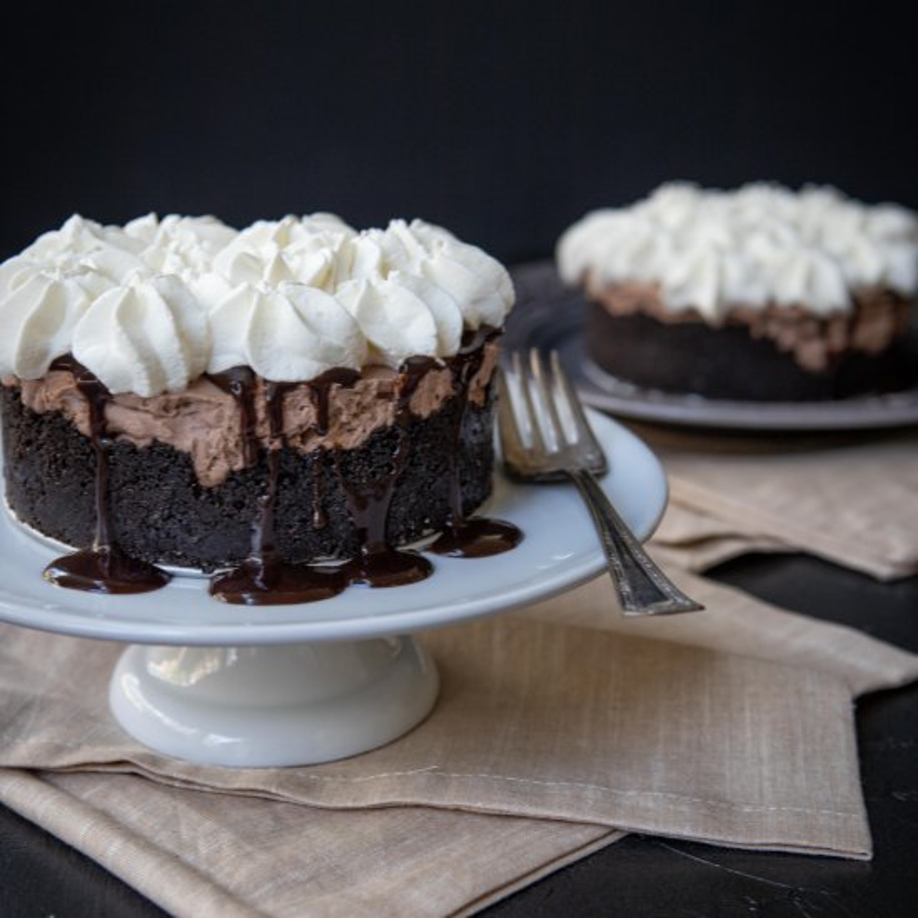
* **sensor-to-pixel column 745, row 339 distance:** 34.9 inches
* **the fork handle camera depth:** 23.2 inches
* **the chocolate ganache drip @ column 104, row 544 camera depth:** 23.4 inches
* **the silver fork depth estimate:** 26.3 inches
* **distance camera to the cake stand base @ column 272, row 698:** 24.4 inches
